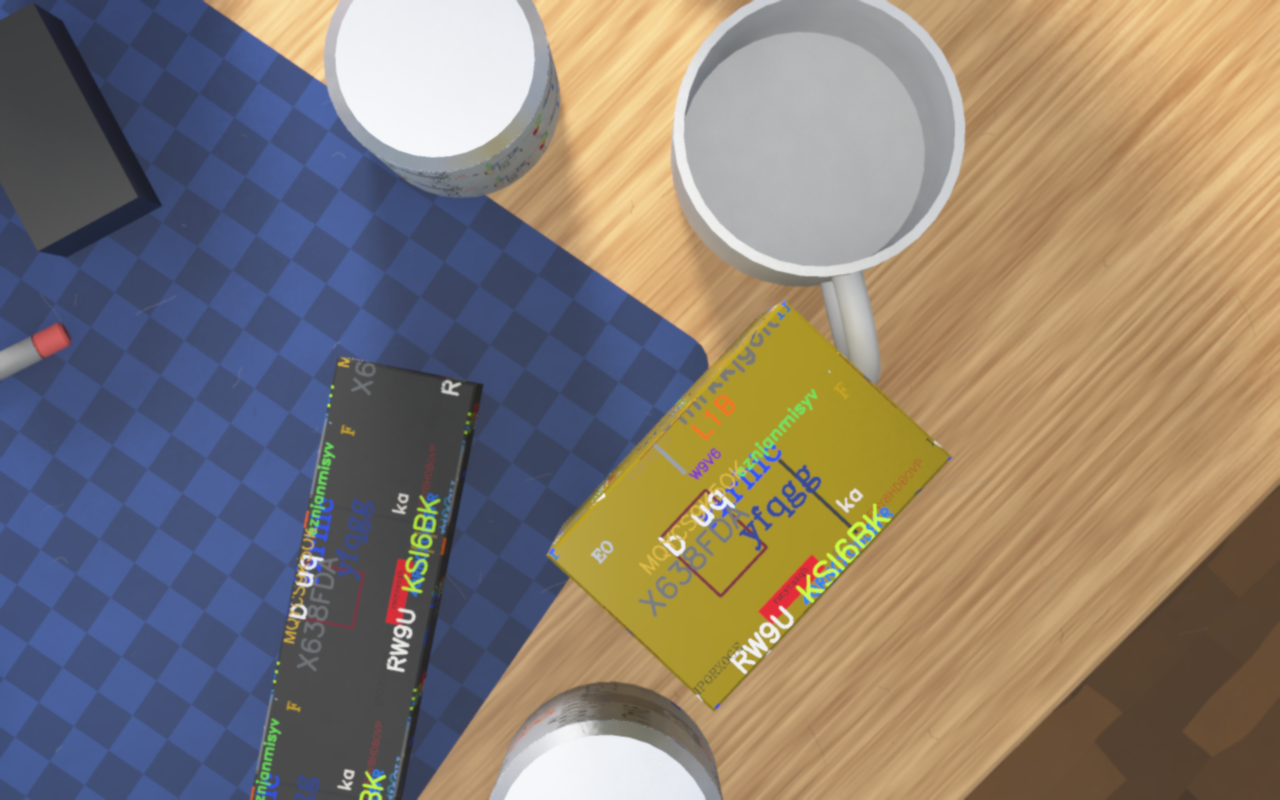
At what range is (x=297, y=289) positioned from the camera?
908 mm

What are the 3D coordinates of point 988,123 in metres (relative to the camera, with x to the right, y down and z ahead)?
(0.117, -0.093, 0.908)

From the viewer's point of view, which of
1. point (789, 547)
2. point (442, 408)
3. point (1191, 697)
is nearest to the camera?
point (789, 547)

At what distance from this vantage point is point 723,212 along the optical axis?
2.967ft

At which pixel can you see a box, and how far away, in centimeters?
(746, 503), 74.4 centimeters

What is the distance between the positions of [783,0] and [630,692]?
230 millimetres

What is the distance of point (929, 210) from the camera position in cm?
81.6

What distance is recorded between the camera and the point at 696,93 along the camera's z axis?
2.966 ft

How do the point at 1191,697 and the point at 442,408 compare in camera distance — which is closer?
the point at 442,408

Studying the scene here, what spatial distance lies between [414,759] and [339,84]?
24.7 centimetres

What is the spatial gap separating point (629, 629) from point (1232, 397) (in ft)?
0.88

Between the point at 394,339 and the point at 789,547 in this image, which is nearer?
the point at 789,547

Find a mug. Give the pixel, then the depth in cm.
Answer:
(817, 148), 90.4 cm

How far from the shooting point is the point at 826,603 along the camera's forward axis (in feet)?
2.98

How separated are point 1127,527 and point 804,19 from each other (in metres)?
0.20

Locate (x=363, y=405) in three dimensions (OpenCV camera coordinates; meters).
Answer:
(-0.089, 0.002, 0.868)

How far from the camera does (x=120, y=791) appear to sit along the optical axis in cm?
91.0

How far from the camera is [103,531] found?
35.79 inches

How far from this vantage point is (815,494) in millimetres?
744
